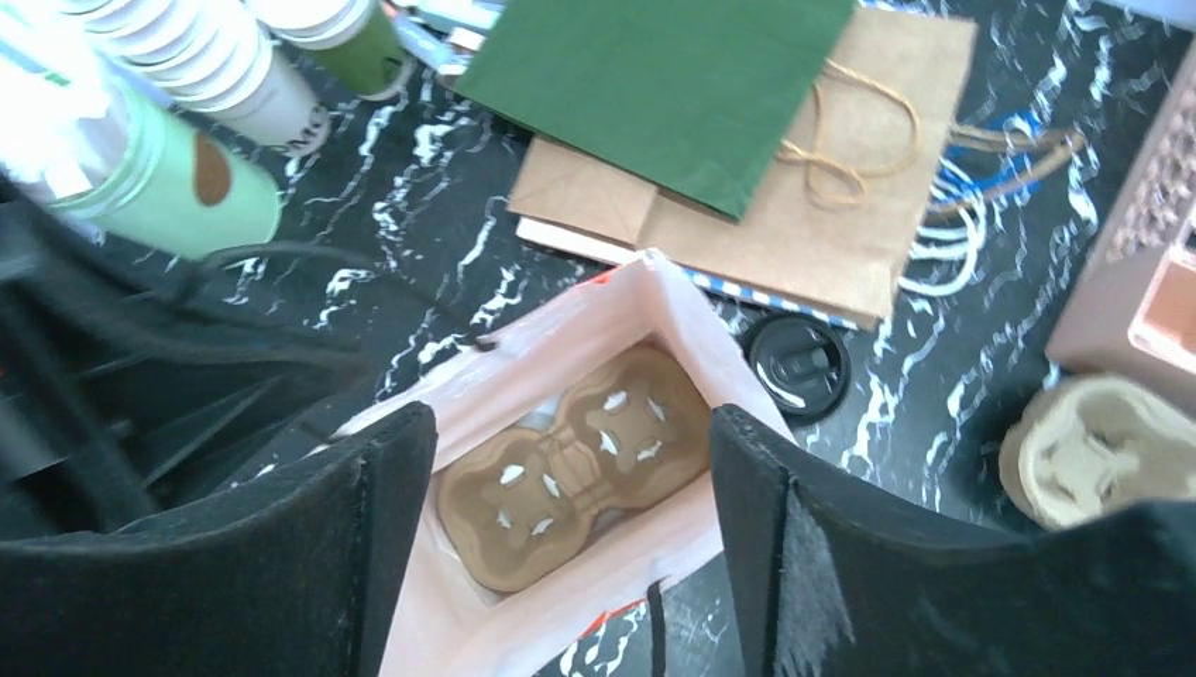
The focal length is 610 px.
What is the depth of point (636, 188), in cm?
47.7
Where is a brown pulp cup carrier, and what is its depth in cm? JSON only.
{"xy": [621, 452], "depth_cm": 45.2}
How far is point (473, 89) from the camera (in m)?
0.510
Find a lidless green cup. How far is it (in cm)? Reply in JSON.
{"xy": [185, 198], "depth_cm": 45.8}
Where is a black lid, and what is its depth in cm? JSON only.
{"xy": [798, 360], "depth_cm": 44.9}
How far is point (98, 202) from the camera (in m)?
0.409
